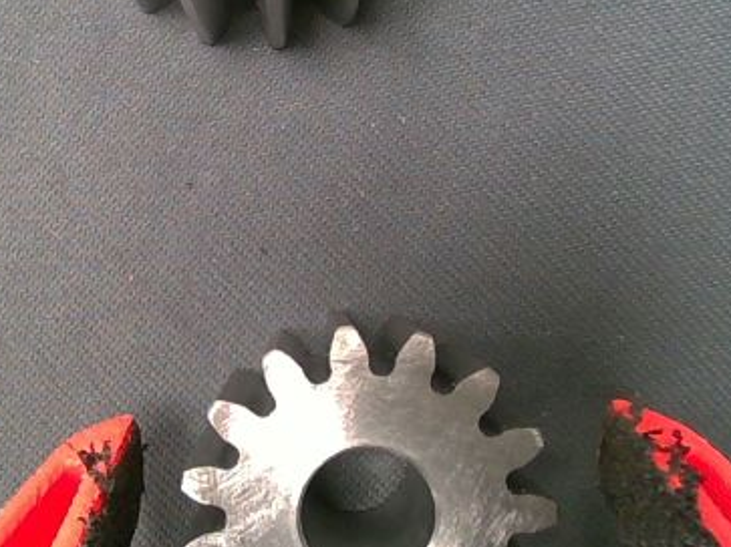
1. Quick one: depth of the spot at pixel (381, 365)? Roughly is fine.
9 centimeters
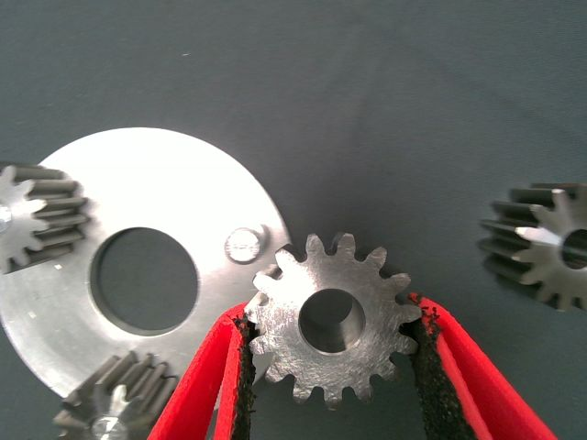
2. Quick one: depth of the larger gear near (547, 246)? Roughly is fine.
14 centimeters
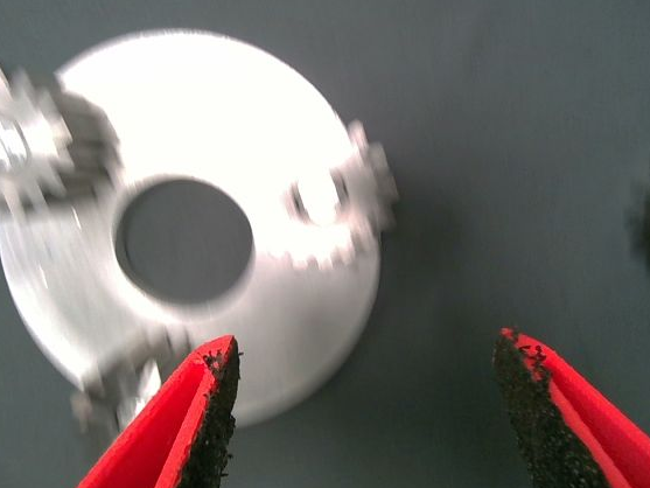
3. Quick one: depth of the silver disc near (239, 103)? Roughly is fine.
15 centimeters
